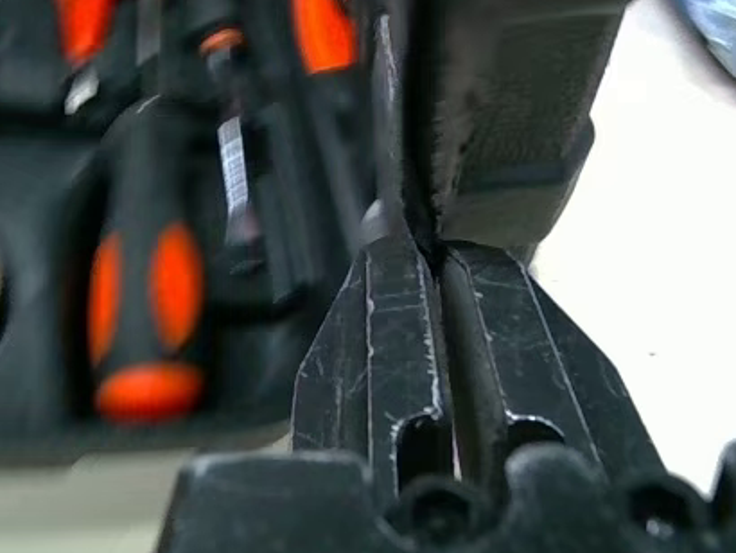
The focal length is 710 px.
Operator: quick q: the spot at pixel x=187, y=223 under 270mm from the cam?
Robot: Yes
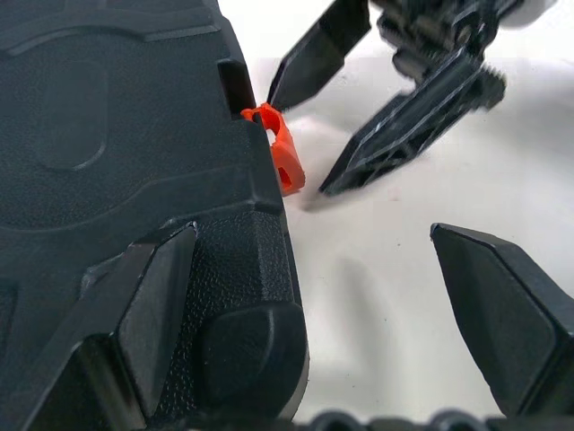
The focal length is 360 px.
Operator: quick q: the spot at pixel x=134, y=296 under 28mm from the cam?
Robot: No
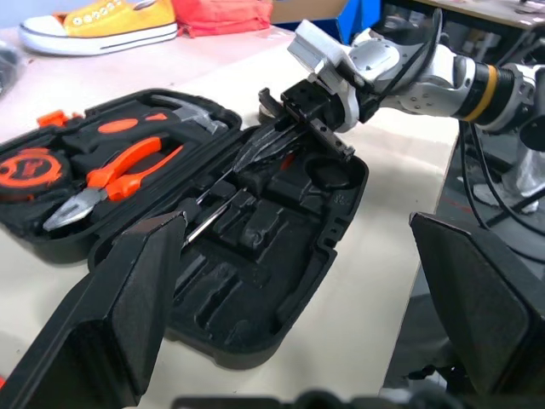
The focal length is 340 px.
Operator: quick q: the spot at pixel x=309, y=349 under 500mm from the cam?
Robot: Yes
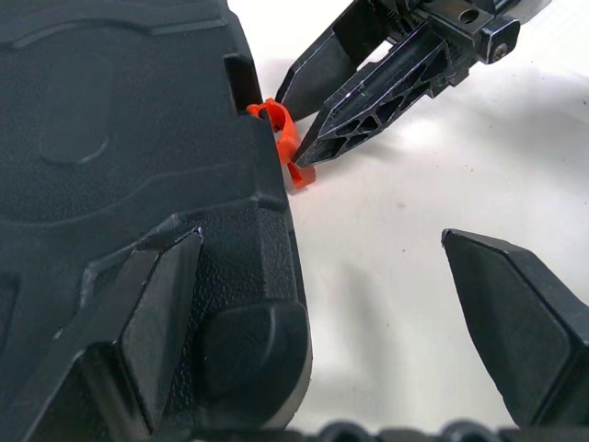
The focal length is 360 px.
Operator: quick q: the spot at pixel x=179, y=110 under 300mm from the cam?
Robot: Yes
